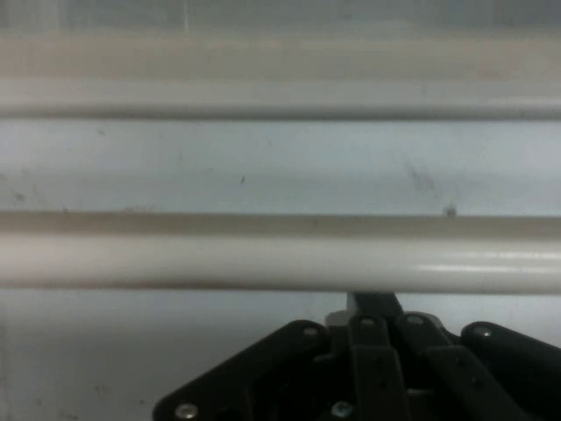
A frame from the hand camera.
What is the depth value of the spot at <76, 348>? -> I'd estimate 9.6 inches.
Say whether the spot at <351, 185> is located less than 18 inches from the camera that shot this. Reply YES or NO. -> YES
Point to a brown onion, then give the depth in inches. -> I'd need a view that shows the brown onion, and this one doesn't.
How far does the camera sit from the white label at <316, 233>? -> I don't see a white label.
